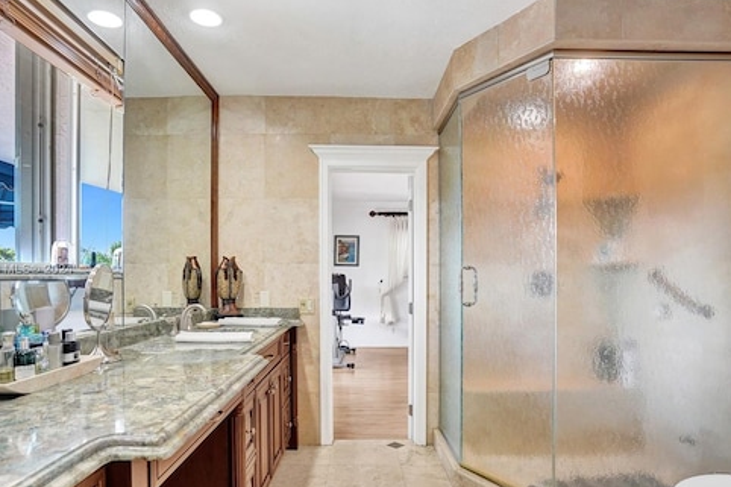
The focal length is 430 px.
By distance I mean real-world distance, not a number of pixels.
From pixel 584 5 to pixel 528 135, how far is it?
0.60 metres

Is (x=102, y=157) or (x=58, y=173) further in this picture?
(x=102, y=157)

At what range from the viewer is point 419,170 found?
10.5 ft

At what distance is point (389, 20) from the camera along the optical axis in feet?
7.46

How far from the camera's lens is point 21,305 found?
1387mm

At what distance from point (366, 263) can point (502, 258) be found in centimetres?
514

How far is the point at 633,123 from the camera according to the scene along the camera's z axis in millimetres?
2085

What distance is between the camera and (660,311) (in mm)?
2057

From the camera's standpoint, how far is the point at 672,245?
2.07 meters

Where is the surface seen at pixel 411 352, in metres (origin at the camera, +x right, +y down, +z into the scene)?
(0.35, 0.83, 3.18)

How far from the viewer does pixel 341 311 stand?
6.84 metres

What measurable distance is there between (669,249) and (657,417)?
32.0 inches

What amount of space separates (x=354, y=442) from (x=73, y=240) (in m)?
2.37

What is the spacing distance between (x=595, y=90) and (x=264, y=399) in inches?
88.0

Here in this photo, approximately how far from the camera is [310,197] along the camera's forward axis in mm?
3194

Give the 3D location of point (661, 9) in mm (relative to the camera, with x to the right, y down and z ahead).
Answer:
(1381, -1079, 2076)

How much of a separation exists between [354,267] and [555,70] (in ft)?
18.1

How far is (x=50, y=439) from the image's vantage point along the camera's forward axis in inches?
34.0

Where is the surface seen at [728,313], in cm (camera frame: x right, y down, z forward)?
(175, 34, 206)

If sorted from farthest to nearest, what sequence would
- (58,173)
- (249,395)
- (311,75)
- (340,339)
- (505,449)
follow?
(340,339), (311,75), (505,449), (249,395), (58,173)

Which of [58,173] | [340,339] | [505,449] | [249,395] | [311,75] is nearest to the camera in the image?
[58,173]

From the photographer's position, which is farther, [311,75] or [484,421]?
[311,75]
